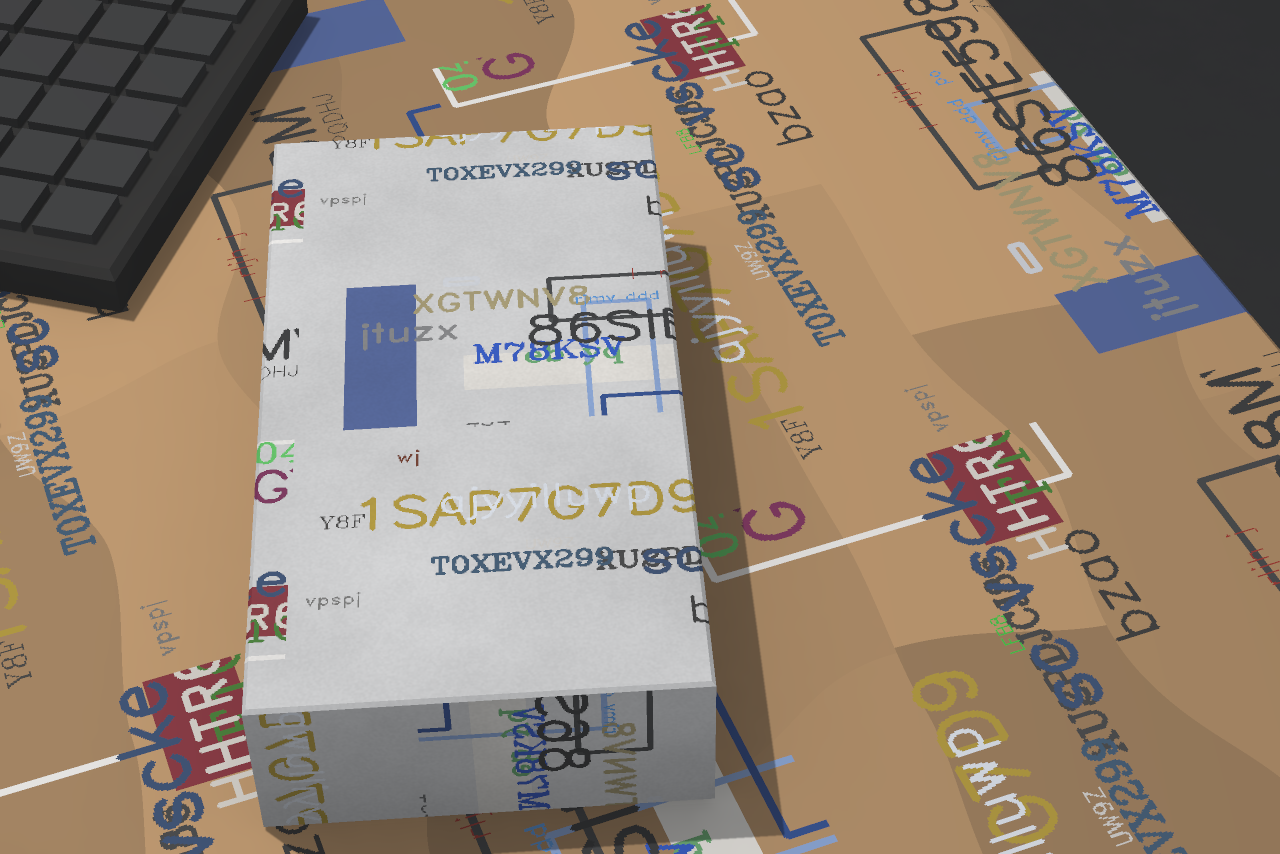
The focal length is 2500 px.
farther one between the point at [246, 111] and the point at [334, 771]: The point at [246, 111].
estimated 3D distance, the point at [514, 234] to the box at pixel [473, 486]: 8.1 cm.
camera depth of the box at pixel [473, 486]: 52.3 cm.
far object the point at [357, 392] vs the point at [159, 173]: The point at [159, 173].
the point at [496, 757] to the point at [357, 392] dist: 9.3 cm.
the point at [496, 757] vs the point at [514, 234] farther: The point at [514, 234].
the point at [1275, 790] depth estimate: 51.0 cm.
